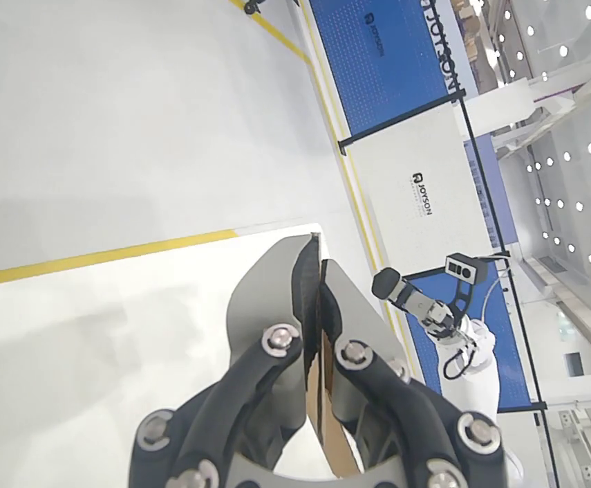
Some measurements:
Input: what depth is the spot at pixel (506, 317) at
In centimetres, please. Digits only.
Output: 267.0
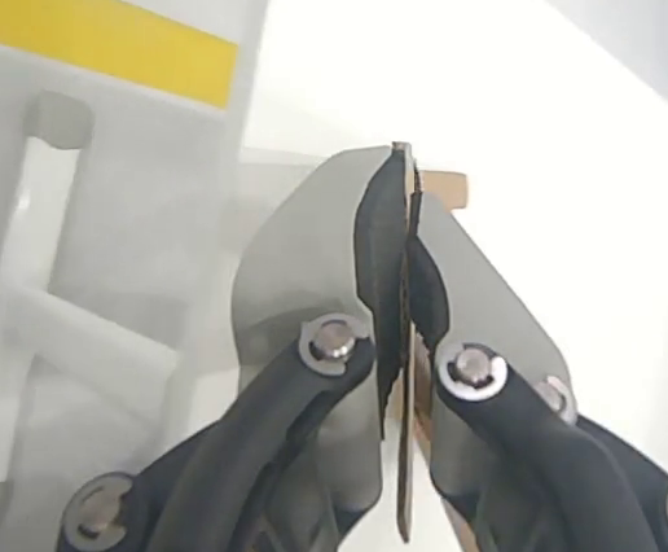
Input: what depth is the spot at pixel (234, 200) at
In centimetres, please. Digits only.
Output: 23.9
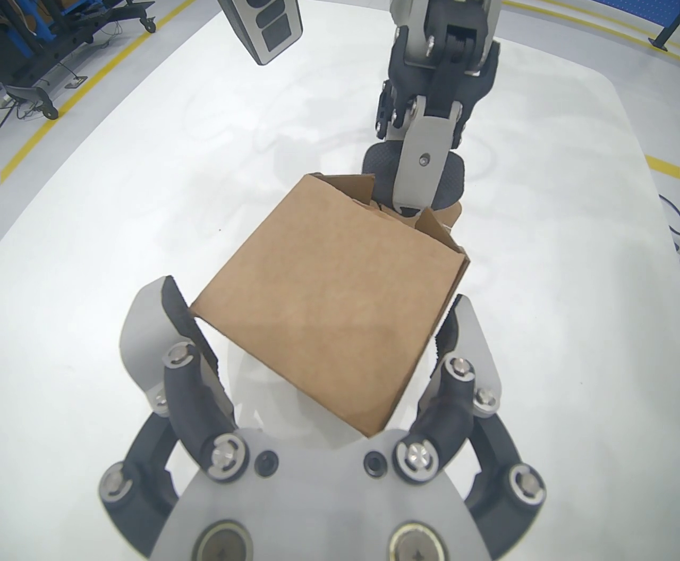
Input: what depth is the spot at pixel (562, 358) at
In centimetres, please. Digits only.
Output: 16.6
